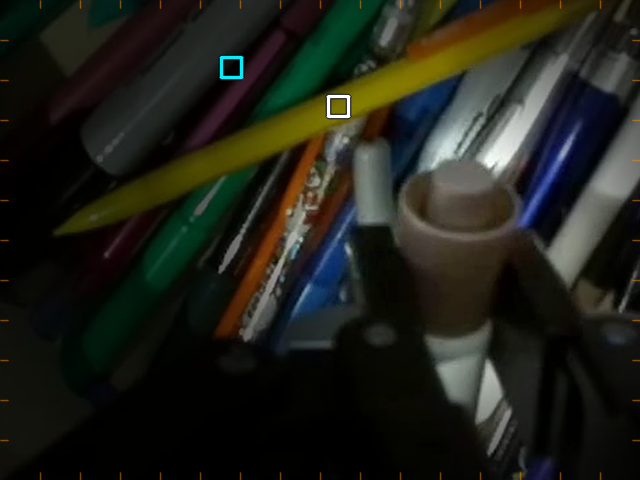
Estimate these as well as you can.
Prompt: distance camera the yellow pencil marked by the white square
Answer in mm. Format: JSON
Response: {"answer_mm": 216}

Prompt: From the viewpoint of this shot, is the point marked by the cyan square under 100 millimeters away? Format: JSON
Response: {"answer": false}

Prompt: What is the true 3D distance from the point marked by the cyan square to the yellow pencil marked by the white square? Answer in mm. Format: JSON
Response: {"answer_mm": 28}

